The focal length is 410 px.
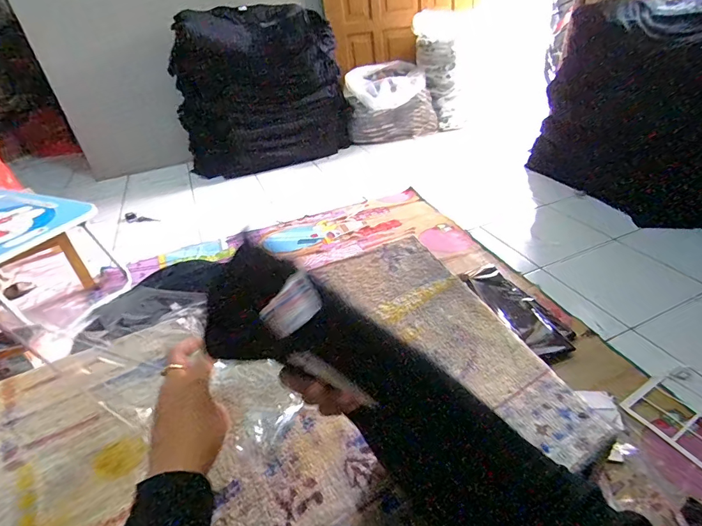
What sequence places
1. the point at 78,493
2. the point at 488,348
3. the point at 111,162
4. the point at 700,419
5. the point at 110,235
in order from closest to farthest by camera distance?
the point at 78,493
the point at 488,348
the point at 700,419
the point at 110,235
the point at 111,162

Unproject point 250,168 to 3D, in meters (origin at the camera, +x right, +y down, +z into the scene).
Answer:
(-0.553, -0.530, 2.348)

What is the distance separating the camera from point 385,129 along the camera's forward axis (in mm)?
2156

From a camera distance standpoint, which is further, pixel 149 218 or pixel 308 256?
pixel 149 218

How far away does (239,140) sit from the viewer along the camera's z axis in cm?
225.3

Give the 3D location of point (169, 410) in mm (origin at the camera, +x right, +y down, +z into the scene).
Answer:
(-161, 132, 382)

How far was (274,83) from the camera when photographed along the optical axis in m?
2.08

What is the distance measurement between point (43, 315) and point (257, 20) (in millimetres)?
1469

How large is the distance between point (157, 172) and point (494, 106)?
1827 millimetres

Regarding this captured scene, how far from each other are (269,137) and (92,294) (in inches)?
49.70

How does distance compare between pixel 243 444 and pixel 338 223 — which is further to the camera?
pixel 338 223

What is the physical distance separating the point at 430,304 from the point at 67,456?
45.7cm

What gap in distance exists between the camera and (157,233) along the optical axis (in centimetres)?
170.1

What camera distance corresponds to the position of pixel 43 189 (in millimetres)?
2361

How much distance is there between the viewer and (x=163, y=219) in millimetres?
1767

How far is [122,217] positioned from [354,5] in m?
1.51

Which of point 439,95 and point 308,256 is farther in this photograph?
point 439,95

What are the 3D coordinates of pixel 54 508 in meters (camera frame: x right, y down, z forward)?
(-0.285, 0.239, 0.423)

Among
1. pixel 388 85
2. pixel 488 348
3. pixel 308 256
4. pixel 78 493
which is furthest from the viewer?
pixel 388 85

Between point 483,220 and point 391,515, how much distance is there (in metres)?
1.92

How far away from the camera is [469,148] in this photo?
6.890ft

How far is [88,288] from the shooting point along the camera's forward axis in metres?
1.35

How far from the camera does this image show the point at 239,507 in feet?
1.34
